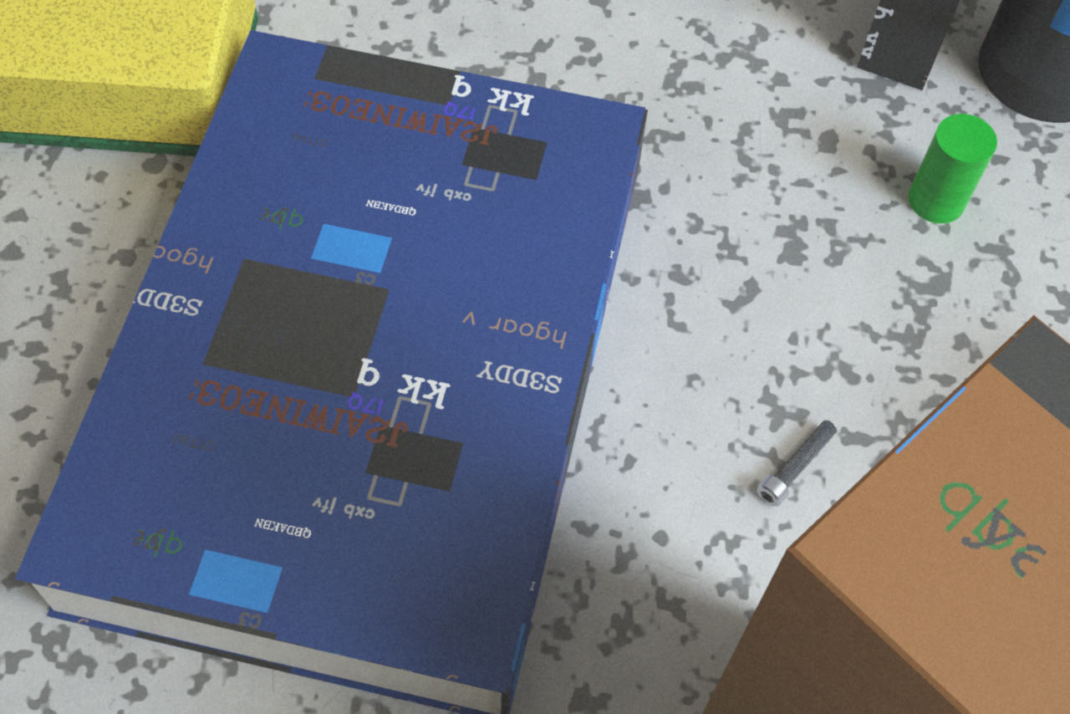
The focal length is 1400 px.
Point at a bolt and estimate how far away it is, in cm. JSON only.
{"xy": [795, 465], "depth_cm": 44.7}
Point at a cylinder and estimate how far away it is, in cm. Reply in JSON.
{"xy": [952, 168], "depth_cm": 47.6}
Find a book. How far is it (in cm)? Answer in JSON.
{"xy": [351, 378], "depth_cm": 42.8}
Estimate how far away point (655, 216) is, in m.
0.50
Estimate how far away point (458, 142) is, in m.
0.47
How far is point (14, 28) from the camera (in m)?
0.48
